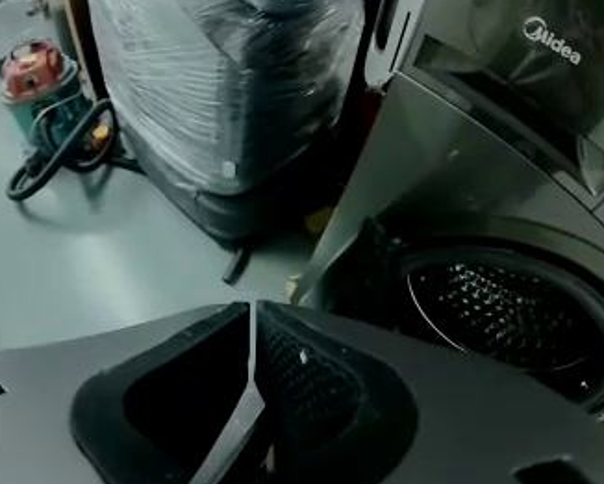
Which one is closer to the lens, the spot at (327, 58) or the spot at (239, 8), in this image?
spot at (239, 8)

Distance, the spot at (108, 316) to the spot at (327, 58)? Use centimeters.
88.0

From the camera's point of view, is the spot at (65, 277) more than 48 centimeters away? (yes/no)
Yes.

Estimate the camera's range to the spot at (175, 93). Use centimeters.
46.8

